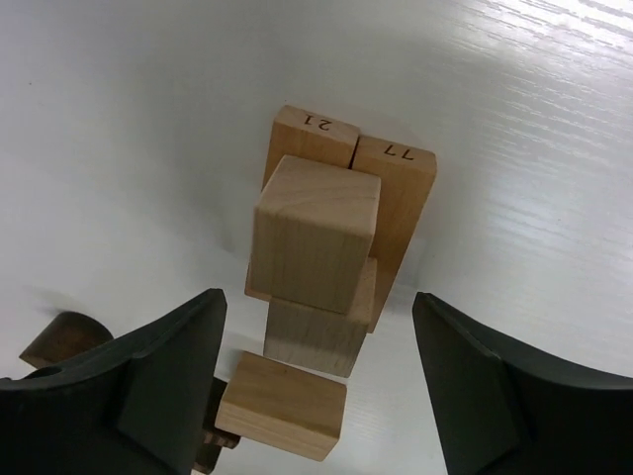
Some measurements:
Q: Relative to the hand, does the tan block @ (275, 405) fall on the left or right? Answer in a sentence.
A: With respect to the fingers, the tan block @ (275, 405) is located on the left.
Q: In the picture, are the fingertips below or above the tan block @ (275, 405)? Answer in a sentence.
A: The fingertips appear above the tan block @ (275, 405) in the picture.
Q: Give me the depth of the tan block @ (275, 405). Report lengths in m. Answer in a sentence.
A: The depth of the tan block @ (275, 405) is 0.184m.
